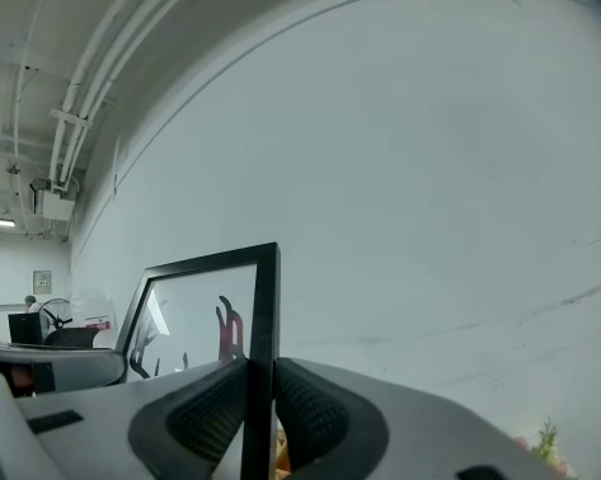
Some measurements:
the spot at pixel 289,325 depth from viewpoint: 16.0 inches
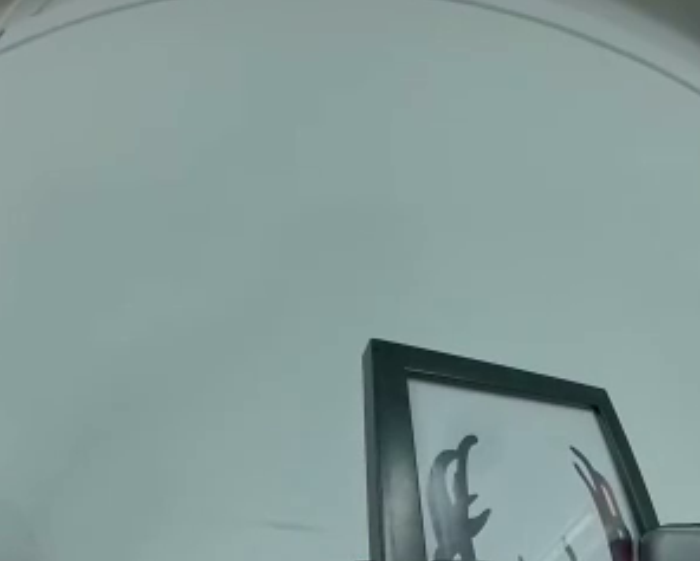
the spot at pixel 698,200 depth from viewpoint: 21.9 inches
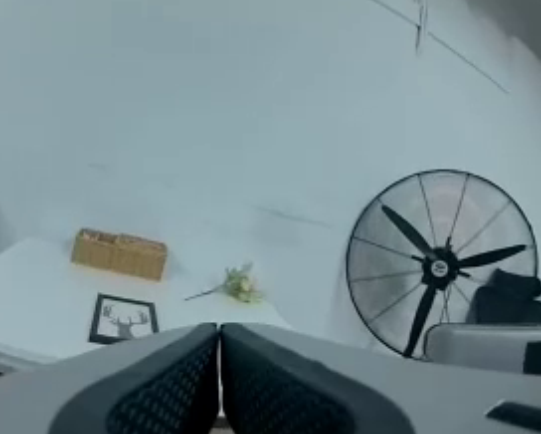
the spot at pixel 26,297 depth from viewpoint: 20.7 inches
